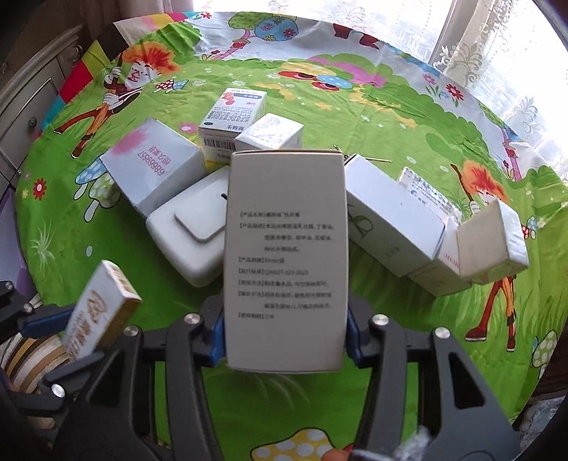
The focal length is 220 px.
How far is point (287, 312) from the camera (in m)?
0.077
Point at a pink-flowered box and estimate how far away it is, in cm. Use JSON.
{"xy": [153, 170], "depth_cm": 13.3}
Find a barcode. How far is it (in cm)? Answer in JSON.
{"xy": [219, 143], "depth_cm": 15.9}
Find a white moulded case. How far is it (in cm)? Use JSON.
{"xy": [188, 234], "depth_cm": 12.5}
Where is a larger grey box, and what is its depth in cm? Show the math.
Location: (286, 255)
Endpoints: (224, 262), (348, 262)
Apparent size = 348 - 224 = 124 px
True size: about 4.8 cm
Depth = focal length * true size / apparent size = 220 * 4.8 / 124 = 8.5 cm
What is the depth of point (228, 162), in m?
0.179
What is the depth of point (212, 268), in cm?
11.9
